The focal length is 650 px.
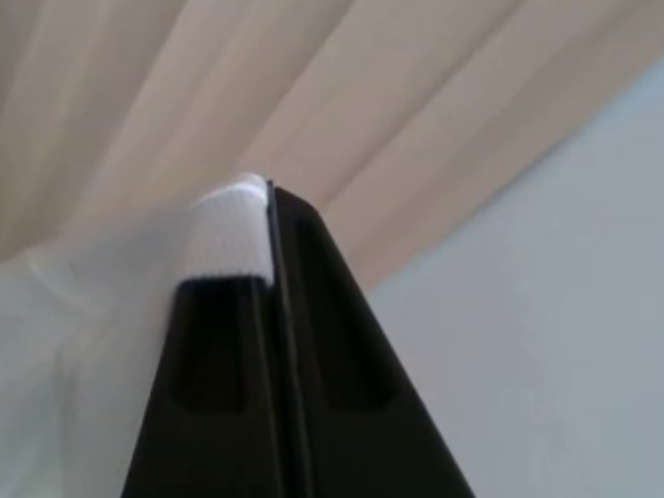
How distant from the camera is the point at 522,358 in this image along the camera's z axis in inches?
42.75

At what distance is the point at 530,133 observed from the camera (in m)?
1.083

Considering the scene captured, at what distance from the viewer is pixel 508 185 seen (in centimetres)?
117.1

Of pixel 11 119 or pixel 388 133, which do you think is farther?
pixel 388 133

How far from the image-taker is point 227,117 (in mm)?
943

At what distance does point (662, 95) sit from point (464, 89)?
272 mm

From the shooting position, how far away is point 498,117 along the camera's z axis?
104.6 cm

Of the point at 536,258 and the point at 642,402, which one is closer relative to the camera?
the point at 642,402

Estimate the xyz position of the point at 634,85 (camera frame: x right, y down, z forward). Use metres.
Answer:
(0.431, -0.238, 1.034)

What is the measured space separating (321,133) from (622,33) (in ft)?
1.380

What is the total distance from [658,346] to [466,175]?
0.377 meters

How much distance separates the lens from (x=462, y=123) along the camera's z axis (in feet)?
3.423

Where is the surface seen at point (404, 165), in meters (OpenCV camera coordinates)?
(0.113, -0.136, 1.099)

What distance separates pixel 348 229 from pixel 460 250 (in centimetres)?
20.0

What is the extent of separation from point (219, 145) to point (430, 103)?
31.6cm

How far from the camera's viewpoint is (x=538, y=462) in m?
1.027

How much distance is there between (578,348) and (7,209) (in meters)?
0.920

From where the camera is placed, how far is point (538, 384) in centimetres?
105.6

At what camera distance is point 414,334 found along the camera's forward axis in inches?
49.93

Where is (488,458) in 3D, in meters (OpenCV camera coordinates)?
(0.240, 0.329, 1.091)
